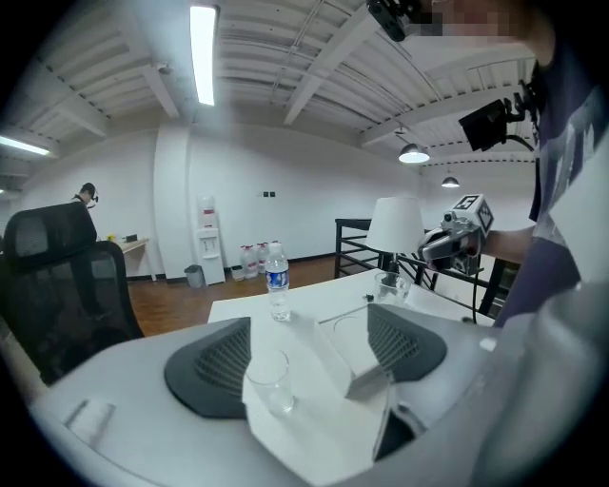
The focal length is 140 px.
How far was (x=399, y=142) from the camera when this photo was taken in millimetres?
2833

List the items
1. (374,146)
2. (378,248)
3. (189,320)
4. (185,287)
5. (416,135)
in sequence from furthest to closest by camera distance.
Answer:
(374,146) > (416,135) > (185,287) > (189,320) > (378,248)

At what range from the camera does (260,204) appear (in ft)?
7.76

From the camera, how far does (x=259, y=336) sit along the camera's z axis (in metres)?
0.33

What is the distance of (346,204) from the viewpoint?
118.33 inches

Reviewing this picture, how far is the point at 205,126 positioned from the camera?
1.70 m

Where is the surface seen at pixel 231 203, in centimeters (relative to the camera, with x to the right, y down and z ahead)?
(-124.9, -62.8, 216.7)

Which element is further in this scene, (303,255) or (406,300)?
(303,255)

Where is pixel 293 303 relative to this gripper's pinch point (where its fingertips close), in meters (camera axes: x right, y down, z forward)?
(-0.057, 0.163, 0.359)

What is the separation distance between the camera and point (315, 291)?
1.791 ft

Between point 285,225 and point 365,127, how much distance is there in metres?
2.75

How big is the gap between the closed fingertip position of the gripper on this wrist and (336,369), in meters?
0.20

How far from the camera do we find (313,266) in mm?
2661

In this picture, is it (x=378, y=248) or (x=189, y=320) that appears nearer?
(x=378, y=248)

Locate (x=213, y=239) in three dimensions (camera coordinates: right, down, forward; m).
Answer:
(-1.341, -0.027, 1.841)

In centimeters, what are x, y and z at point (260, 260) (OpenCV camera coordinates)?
(-79.2, 31.8, 232.2)

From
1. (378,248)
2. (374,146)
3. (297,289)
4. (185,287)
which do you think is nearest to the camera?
(378,248)

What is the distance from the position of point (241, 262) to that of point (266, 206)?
1046 mm

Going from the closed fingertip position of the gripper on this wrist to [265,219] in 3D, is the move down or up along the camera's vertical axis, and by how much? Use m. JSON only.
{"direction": "up", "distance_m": 0.437}

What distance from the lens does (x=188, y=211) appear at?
1851mm

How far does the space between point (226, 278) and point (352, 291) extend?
2.25m

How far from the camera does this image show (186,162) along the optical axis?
1.68 m

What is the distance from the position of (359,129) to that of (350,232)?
236.3cm

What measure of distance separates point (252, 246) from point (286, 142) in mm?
1968

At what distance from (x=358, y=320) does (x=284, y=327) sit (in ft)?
0.66

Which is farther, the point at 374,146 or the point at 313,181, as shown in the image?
the point at 374,146

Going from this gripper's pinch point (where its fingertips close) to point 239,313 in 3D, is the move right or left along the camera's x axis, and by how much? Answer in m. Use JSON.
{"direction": "left", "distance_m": 0.226}
